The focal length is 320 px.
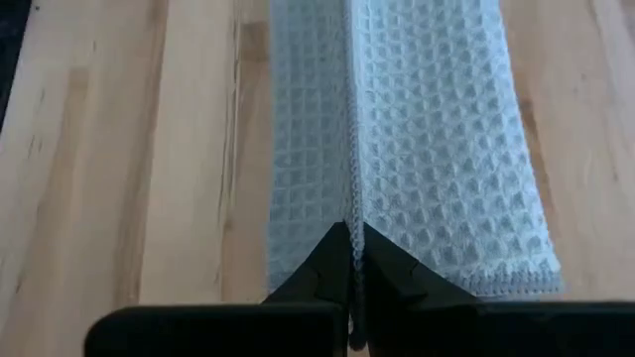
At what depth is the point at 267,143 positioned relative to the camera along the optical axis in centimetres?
15.4

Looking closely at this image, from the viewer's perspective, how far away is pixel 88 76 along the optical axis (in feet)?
0.59

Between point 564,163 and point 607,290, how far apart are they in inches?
1.95

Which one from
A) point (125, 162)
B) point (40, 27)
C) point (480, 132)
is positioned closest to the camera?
point (480, 132)

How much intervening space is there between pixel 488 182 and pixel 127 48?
199mm

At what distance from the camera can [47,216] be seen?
0.16 meters

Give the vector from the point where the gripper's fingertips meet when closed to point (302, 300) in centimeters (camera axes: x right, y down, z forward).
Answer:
(-1.4, 0.3, -5.0)

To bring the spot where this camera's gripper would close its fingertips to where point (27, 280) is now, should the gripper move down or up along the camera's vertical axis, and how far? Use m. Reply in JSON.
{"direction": "down", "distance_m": 0.028}

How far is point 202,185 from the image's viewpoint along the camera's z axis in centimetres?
15.2

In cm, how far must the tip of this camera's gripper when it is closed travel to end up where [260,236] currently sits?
5.0

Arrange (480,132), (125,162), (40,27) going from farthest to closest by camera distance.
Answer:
(40,27), (125,162), (480,132)

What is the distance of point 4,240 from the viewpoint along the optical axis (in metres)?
0.16

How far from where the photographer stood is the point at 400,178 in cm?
13.3

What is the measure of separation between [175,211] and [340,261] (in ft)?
0.34

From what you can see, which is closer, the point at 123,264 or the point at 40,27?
the point at 123,264

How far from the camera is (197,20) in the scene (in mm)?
180

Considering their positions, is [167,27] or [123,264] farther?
[167,27]

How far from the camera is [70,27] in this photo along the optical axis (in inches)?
7.57

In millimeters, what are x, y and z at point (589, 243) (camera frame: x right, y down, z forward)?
(102, 24, 123)

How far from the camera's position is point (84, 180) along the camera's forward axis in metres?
0.16

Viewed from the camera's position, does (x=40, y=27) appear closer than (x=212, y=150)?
No

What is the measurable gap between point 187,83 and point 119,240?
0.276 feet

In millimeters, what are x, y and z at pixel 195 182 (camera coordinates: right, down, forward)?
(-60, 1, 153)

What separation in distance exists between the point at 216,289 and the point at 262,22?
136mm

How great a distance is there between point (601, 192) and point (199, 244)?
0.17 meters

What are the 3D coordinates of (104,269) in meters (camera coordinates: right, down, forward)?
(-0.100, 0.040, 0.148)

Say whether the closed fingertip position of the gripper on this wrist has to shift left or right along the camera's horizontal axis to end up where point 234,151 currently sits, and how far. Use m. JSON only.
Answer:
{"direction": "left", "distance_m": 0.052}
